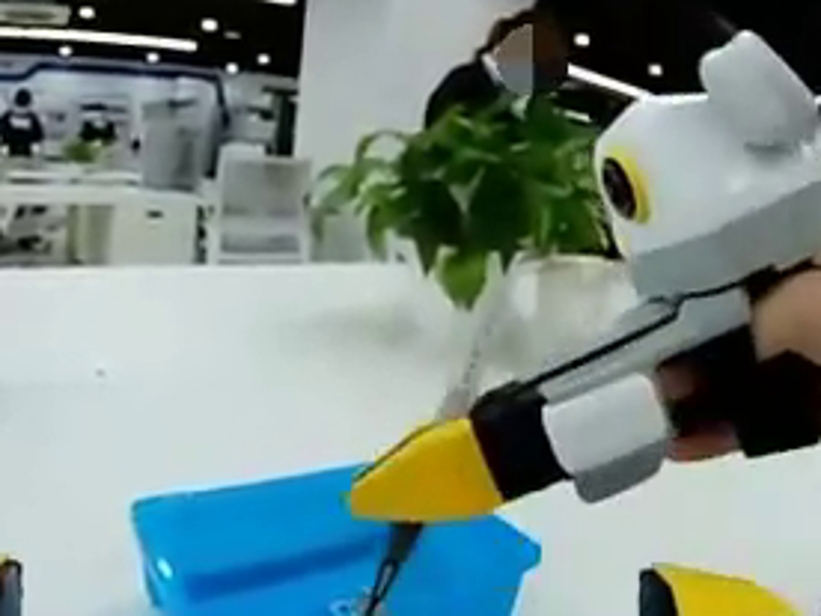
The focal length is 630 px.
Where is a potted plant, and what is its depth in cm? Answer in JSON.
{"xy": [486, 188], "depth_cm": 69.9}
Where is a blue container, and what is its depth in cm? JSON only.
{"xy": [260, 569], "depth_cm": 30.9}
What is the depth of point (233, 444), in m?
0.471
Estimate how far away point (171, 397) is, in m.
0.555
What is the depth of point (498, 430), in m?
0.165
